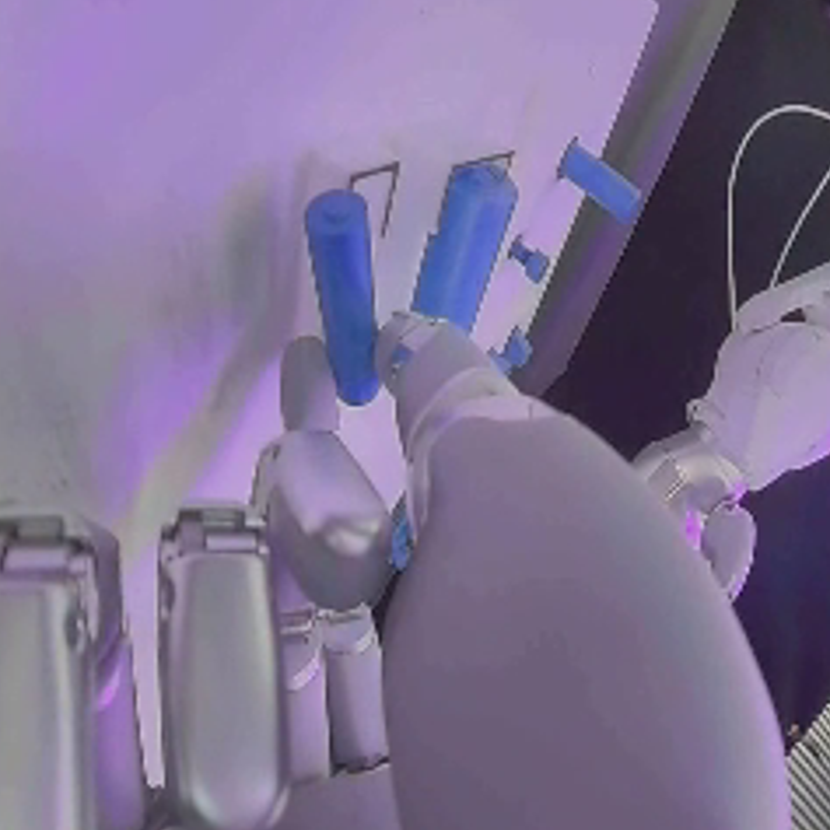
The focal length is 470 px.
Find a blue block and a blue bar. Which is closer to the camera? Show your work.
Blue block: at (604, 183), depth ~ 20.2 cm
Blue bar: at (474, 211), depth ~ 12.7 cm
Depths: 12.7 < 20.2
Closer to the camera: blue bar
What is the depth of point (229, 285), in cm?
10.5
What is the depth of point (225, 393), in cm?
12.6
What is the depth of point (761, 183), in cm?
49.1
